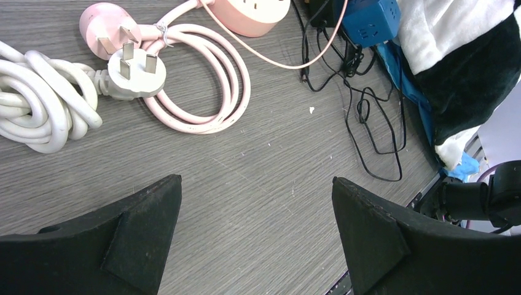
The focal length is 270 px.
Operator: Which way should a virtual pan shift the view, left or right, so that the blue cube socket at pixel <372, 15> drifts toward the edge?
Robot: left
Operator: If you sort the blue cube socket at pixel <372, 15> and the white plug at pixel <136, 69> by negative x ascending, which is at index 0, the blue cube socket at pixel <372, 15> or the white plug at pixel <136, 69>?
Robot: the blue cube socket
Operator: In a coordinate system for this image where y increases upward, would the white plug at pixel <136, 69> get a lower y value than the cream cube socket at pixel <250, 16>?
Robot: yes
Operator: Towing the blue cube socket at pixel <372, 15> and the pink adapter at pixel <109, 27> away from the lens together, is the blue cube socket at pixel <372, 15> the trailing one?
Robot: no
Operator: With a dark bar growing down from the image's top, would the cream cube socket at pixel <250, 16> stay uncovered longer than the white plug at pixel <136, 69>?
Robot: no
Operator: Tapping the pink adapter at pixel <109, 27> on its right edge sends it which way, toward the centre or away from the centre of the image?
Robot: away from the centre
